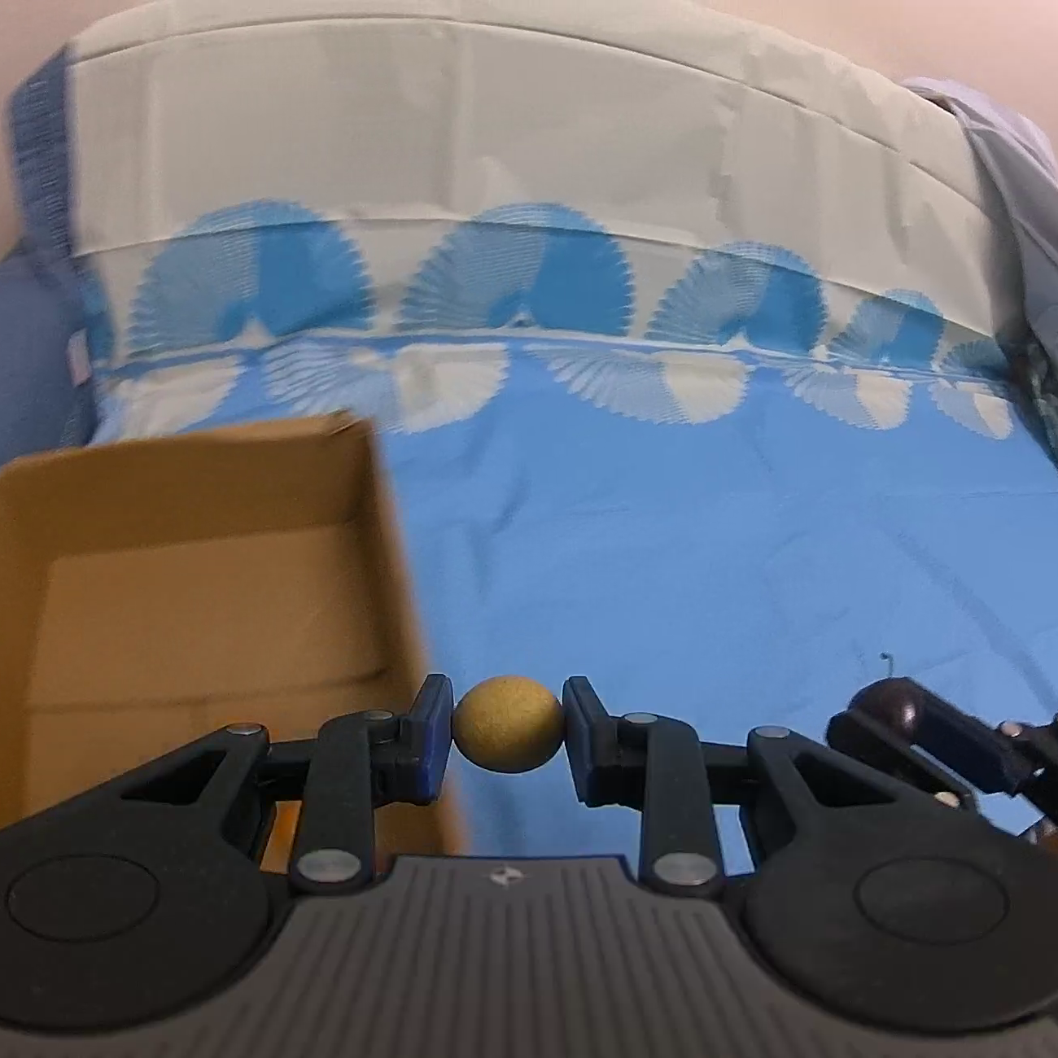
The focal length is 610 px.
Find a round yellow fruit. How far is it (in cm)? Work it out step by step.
Pixel: (510, 724)
Endpoints: (508, 675), (508, 773)
Span in pixels = 773 - 675 = 98 px
Physical span: about 2.3 cm
Depth = focal length * physical span / span in pixels = 610 * 2.3 / 98 = 14.3 cm
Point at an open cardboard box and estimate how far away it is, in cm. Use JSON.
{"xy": [183, 571], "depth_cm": 39.9}
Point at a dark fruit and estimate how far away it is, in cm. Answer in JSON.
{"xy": [889, 705], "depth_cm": 15.8}
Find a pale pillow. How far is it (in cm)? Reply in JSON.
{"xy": [510, 124], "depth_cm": 50.1}
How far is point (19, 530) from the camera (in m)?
0.331
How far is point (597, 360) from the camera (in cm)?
65.9
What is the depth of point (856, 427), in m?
0.667
